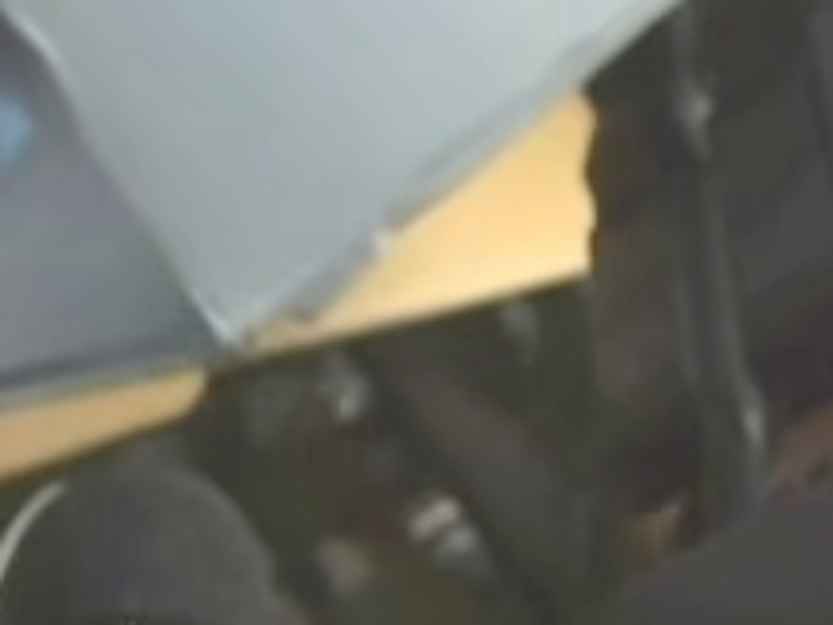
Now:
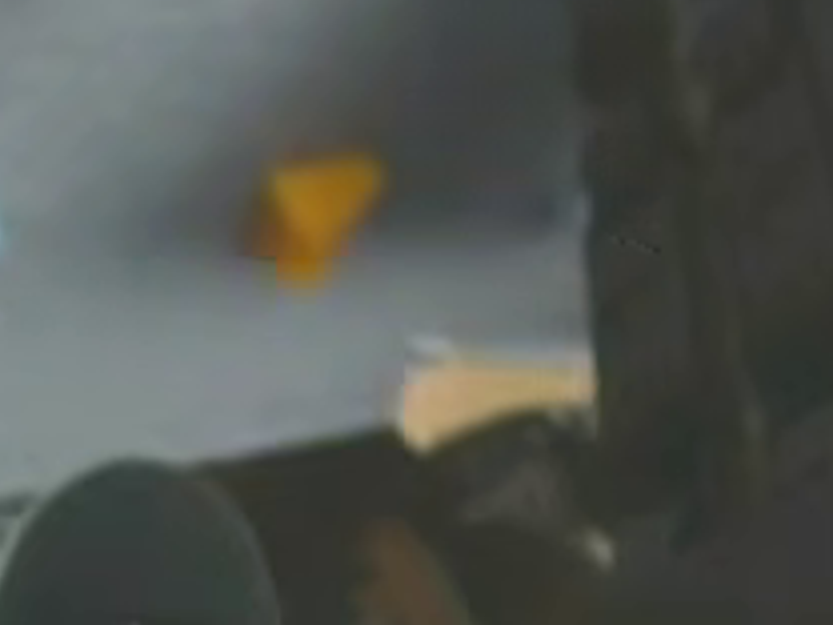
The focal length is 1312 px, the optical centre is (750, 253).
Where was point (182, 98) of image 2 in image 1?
out of view
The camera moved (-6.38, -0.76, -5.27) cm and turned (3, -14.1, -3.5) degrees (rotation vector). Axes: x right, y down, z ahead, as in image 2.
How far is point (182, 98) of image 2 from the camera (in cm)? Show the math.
Match in image 1: out of view, so can't triangulate
Depth ≈ 31.0 cm
